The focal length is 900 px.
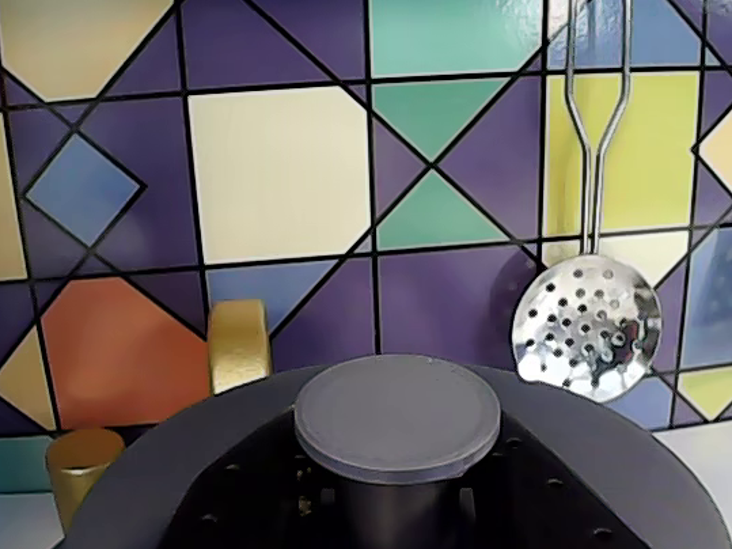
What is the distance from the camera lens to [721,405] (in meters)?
0.363

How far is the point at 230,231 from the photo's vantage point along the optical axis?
309 mm

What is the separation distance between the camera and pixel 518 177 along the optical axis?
0.317 metres

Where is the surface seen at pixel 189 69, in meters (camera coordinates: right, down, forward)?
(-0.058, -0.067, 0.290)

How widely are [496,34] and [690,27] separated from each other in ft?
0.245

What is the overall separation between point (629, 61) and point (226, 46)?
142 mm

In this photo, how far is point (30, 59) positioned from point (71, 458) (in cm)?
13.8

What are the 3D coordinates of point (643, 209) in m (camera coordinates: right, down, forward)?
(0.104, -0.024, 0.330)

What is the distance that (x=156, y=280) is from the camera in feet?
1.025

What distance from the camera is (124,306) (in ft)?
1.034

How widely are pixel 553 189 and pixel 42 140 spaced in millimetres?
179

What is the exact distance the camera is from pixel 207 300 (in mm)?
317

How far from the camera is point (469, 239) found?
0.322 m

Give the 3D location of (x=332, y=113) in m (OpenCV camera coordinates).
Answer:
(-0.011, -0.054, 0.300)

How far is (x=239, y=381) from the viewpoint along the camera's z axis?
247mm

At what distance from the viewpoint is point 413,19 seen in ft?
0.965

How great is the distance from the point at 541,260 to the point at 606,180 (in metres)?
0.038

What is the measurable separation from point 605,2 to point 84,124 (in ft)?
0.602
